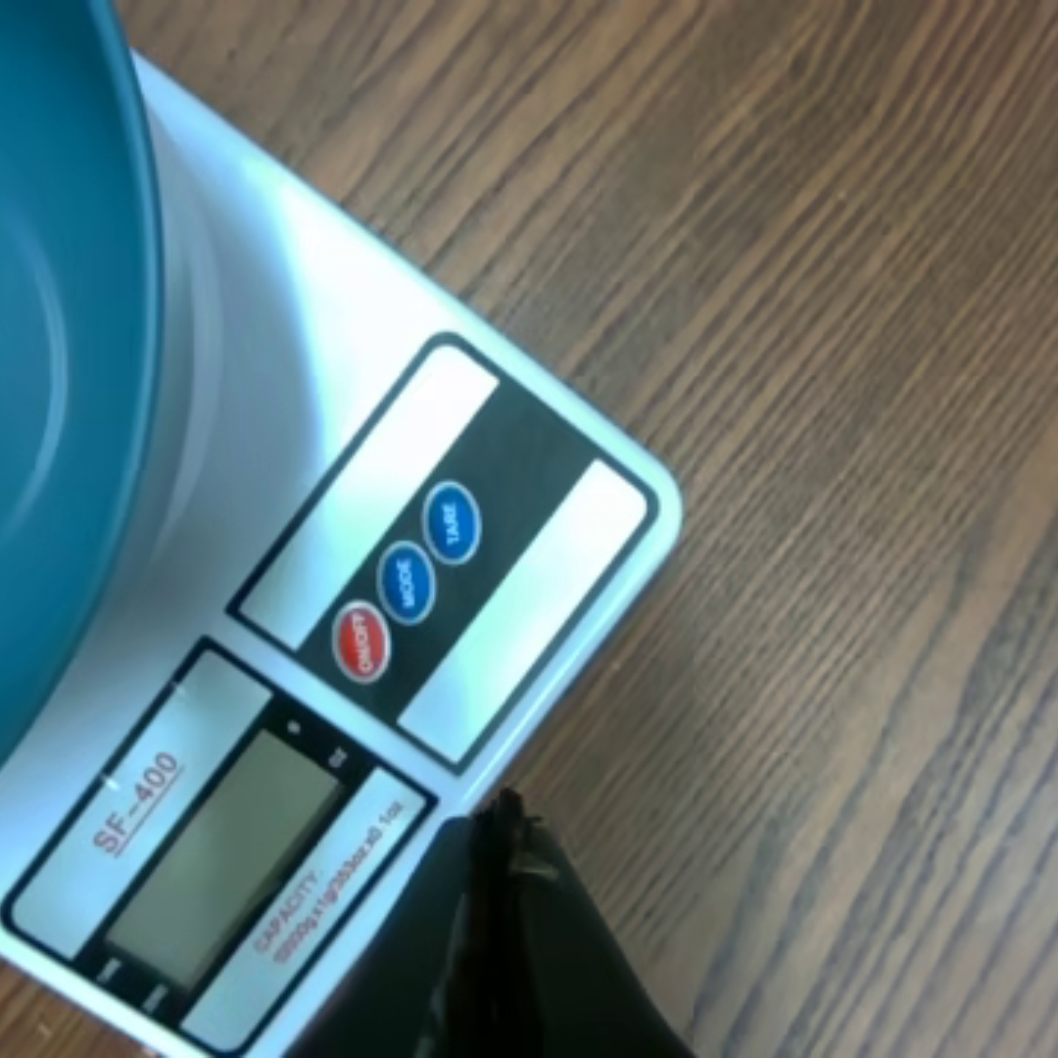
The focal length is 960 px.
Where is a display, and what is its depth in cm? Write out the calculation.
Location: (248, 833)
Opposite edges: (147, 965), (304, 756)
Size in the image = sqrt((304 - 147)^2 + (965 - 756)^2) = 261 px
Actual size ≈ 5.1 cm
Distance from the camera = focal length * actual size / size in the image = 960 * 5.1 / 261 = 18.8 cm
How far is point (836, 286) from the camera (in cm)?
20.2
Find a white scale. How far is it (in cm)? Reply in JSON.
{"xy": [404, 542], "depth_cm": 18.2}
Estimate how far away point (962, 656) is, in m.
0.204
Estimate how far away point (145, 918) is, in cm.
18.3
